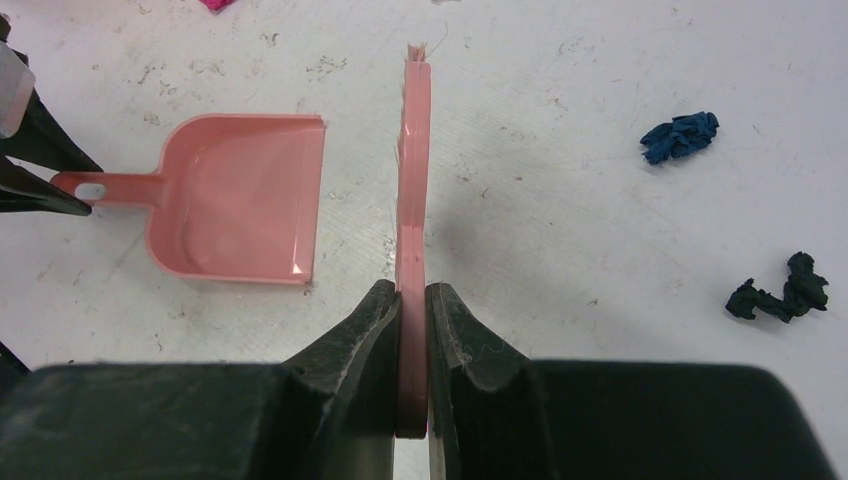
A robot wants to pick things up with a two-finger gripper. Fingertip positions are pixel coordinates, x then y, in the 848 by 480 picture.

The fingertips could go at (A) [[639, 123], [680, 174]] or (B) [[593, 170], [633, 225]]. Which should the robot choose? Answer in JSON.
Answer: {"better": "A", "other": "misses"}

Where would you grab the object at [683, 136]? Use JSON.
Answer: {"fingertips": [[657, 112], [693, 169]]}

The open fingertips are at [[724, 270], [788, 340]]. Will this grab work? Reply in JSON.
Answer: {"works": true}

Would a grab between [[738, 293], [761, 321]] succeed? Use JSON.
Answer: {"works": false, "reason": "too_narrow"}

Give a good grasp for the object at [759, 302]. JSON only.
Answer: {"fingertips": [[740, 268], [792, 332]]}

